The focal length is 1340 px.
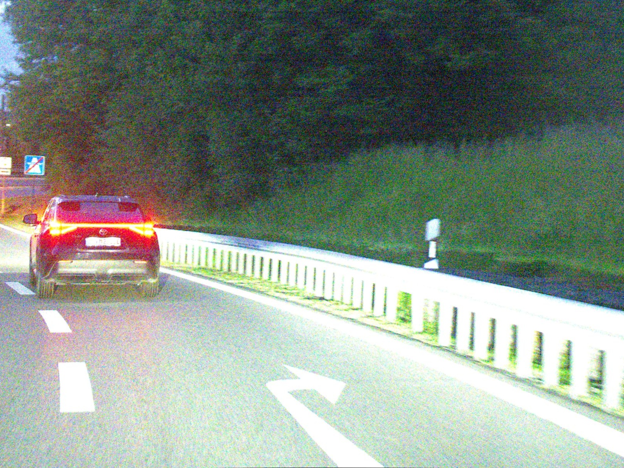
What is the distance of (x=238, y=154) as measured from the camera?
3640 centimetres

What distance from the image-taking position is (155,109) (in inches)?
1735

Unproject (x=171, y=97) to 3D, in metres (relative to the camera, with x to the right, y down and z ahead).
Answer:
(-4.62, -4.45, 43.78)

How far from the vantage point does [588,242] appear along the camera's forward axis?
14.9 meters

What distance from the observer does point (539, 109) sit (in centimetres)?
3511

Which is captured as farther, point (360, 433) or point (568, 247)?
point (568, 247)

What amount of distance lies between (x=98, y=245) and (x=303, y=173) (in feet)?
53.3

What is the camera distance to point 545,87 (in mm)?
33302

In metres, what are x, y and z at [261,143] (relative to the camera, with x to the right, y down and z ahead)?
(-1.33, -2.39, 35.49)

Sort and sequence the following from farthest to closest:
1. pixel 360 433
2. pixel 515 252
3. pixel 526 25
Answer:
1. pixel 526 25
2. pixel 515 252
3. pixel 360 433

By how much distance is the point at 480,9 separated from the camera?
31820mm

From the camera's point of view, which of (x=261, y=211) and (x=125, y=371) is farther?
(x=261, y=211)

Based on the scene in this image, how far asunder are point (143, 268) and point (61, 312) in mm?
1678

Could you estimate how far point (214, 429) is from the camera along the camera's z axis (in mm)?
9163

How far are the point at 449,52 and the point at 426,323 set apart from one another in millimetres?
16909

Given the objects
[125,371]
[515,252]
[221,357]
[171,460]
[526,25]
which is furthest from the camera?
[526,25]

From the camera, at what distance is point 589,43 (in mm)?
34357

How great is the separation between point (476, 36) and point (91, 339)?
72.6 feet

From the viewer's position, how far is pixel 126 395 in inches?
422

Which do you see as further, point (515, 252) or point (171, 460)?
point (515, 252)

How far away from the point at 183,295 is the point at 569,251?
25.9ft

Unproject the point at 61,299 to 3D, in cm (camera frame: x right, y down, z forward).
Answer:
(-368, 96, 1970)

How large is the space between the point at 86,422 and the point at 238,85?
87.1ft
